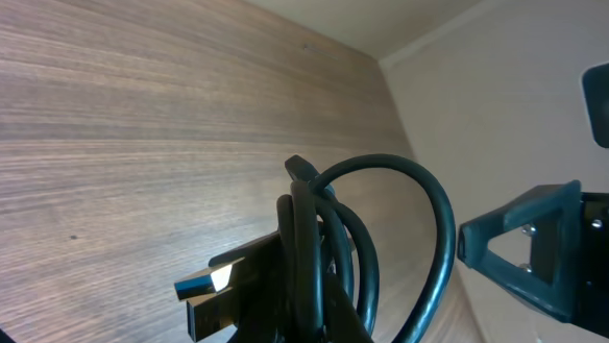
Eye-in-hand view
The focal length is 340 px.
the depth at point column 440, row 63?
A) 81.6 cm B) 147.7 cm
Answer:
A
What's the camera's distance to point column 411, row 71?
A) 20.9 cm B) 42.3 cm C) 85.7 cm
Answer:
C
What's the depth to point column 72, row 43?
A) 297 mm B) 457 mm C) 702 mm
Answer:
A
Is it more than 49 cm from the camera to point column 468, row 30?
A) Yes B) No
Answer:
A
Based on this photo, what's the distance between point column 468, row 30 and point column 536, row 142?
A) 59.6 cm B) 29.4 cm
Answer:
B
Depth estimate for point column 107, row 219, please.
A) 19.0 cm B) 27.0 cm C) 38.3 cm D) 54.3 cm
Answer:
B
